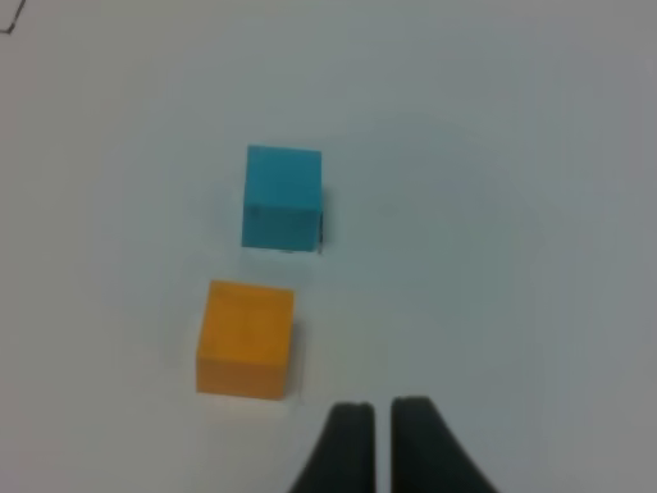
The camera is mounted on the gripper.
### In this picture, how far from the camera is point 53,459, in mm?
~346 mm

### So how far away from us is point 423,13 in this picture, in mm?
~565 mm

### is point 26,67 nearer to camera compared to point 205,374
True or false?
false

### does the camera sit more than 300 mm from point 519,30
True or false?
true

### How far is point 163,386 from me, looking through this camera, in mm?
~372 mm

### How far are point 205,374 and point 188,282 from each other, in mm?
~67 mm

### Please tell me the depth of point 188,282 as seen from the camera. In mm, please.
~408 mm

### Give the 3D distance separating point 53,459 and point 163,386. In mm, please.
~57 mm

